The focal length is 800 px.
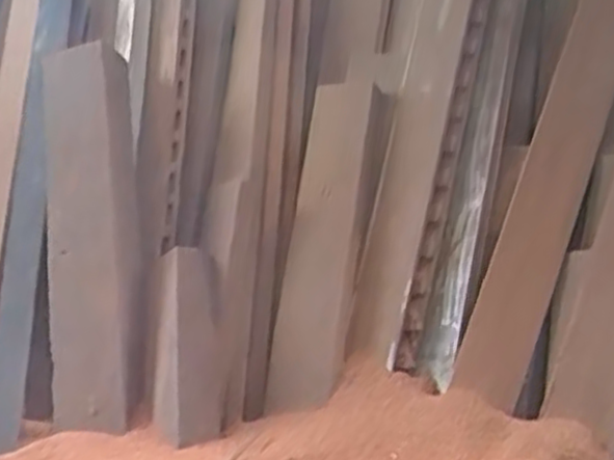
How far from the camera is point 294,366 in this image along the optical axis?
1.26 meters

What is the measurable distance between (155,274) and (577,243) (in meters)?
0.65

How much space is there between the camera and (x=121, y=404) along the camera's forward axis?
1.23 metres

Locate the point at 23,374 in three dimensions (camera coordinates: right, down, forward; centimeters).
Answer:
(-45.1, 23.0, 129.2)

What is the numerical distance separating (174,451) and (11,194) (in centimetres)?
54.9

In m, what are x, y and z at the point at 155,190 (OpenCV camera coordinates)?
(-0.254, -0.066, 1.354)

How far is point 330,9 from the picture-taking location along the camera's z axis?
1.36 metres

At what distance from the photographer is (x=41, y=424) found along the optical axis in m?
1.27

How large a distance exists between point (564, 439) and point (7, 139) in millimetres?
1052

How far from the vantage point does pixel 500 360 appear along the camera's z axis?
1335 millimetres

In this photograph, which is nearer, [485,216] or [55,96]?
[485,216]

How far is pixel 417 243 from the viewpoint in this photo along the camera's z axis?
1214 millimetres

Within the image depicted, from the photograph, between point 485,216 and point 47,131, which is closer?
point 485,216

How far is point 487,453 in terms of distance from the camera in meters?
1.03

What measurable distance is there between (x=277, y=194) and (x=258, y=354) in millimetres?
261

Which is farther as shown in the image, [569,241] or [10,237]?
[10,237]

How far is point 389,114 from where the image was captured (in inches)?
49.45

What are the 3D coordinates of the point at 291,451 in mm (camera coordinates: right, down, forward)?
(-22, 320, 1163)

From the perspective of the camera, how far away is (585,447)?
1.07m

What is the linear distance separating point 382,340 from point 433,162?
0.28 meters

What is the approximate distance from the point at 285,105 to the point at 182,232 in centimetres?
27.2
